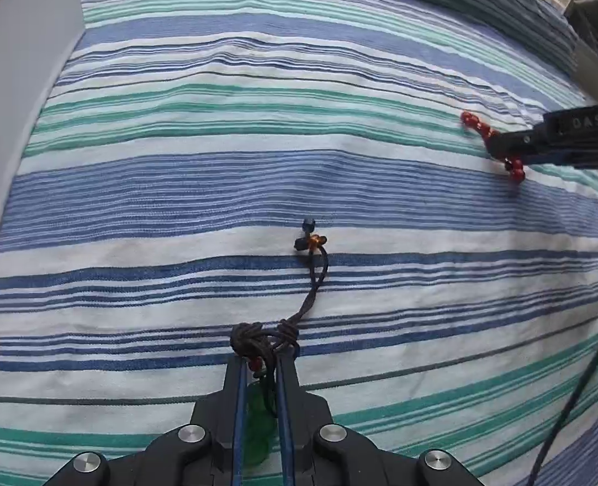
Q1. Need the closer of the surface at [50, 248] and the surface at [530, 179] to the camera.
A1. The surface at [50, 248]

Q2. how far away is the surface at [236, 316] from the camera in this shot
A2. 0.135 m

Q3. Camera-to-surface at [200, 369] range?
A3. 0.121 m

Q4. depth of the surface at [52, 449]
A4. 0.088 m

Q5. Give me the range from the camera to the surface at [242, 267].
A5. 0.145 m

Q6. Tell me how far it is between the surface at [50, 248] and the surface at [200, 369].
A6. 0.093 m

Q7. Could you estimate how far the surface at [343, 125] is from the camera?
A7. 0.208 m

